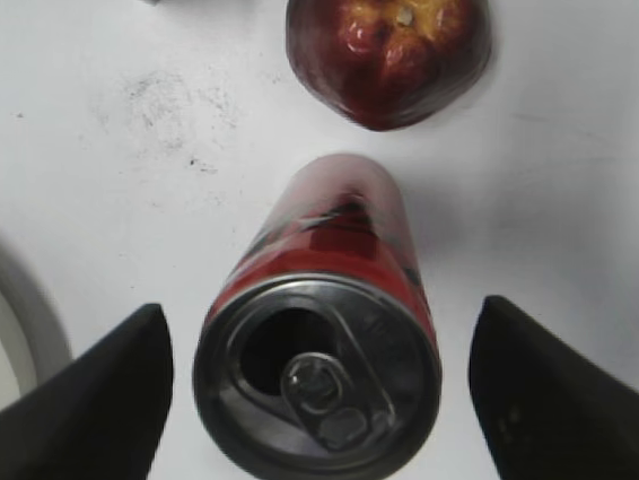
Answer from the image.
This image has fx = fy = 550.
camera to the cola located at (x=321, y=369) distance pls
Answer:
Around 11.9 centimetres
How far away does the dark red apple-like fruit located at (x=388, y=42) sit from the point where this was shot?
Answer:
Around 15.9 centimetres
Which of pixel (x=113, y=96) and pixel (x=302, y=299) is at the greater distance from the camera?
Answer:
Pixel (x=113, y=96)
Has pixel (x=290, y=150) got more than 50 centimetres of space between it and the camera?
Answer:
Nope
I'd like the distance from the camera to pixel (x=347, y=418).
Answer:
Around 12.1 centimetres
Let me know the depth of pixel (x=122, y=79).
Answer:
Around 24.2 centimetres
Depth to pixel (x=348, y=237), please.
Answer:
Around 12.9 centimetres
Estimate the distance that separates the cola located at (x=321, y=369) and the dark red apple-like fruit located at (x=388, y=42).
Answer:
Around 9.6 centimetres
